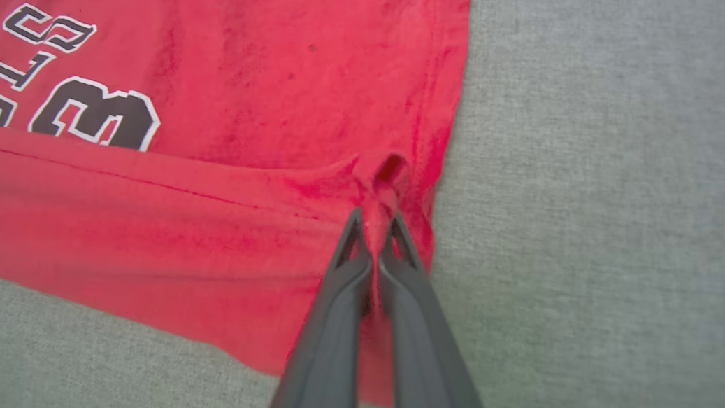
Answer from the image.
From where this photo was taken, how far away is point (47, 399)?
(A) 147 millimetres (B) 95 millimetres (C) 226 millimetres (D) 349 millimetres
(A)
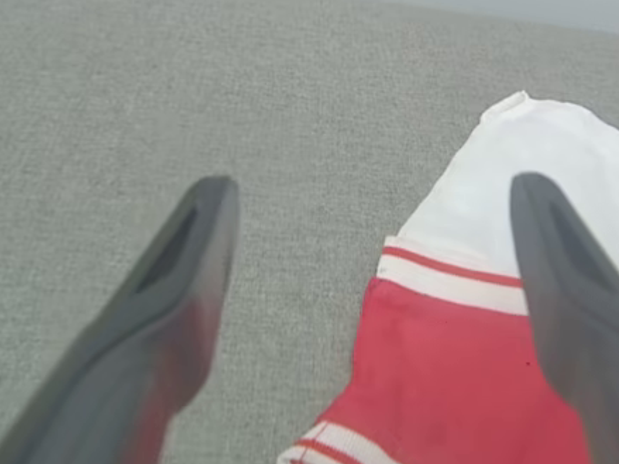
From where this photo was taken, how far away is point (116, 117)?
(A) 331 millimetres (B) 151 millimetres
(A)
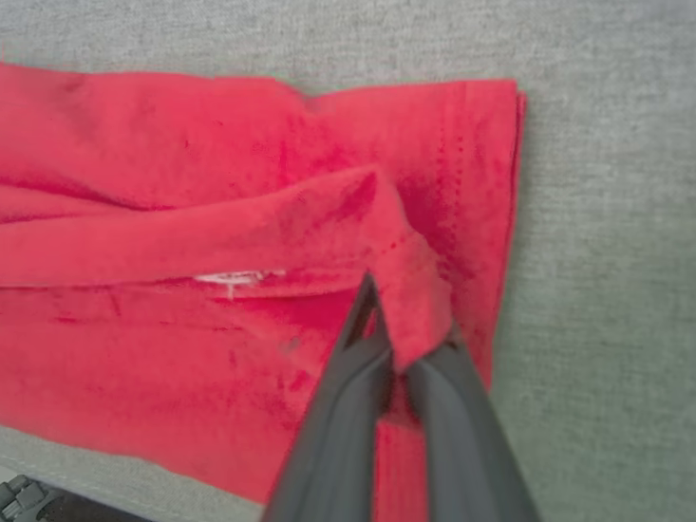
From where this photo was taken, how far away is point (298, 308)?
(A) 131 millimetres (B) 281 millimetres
(A)
